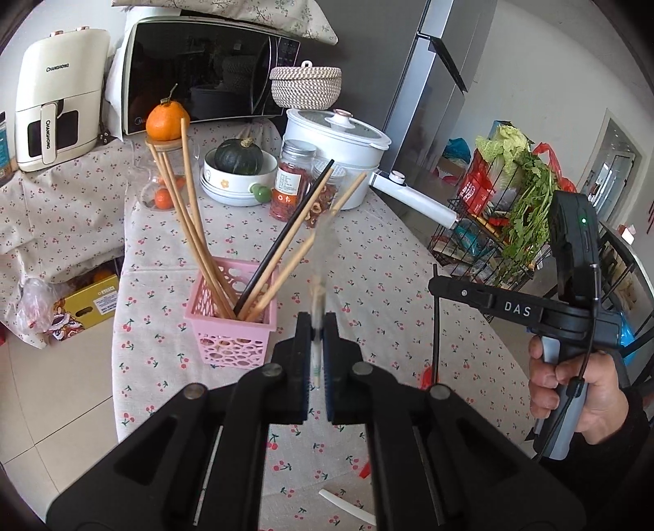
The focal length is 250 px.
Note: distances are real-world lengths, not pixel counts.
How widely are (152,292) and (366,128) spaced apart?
53.2cm

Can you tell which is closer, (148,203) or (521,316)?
(521,316)

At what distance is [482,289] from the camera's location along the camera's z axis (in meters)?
0.152

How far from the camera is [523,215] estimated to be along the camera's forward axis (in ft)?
1.174

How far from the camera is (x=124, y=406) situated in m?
0.170

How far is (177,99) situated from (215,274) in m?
0.442

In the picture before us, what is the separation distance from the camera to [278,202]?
1.475ft

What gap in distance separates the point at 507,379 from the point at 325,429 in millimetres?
329

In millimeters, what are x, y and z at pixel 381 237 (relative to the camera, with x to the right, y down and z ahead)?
(141, -42, 524)

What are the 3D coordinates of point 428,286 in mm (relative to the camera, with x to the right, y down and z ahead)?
(106, 27, 217)

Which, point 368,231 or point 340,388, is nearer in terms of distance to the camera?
point 340,388

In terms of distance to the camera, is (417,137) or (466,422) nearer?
(466,422)

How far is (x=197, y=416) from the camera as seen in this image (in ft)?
0.183

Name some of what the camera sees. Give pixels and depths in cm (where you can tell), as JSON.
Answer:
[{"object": "pale chopstick", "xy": [321, 262]}, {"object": "woven basket", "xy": [305, 87], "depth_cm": 44.5}, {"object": "cherry-print tablecloth", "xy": [368, 266], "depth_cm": 44.5}, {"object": "pink holder", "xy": [231, 327], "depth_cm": 19.1}]

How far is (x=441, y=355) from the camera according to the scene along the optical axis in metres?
0.327

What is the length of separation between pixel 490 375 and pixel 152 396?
1.546ft

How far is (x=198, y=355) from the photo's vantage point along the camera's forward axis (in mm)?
248

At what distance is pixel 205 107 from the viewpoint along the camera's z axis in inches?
18.62
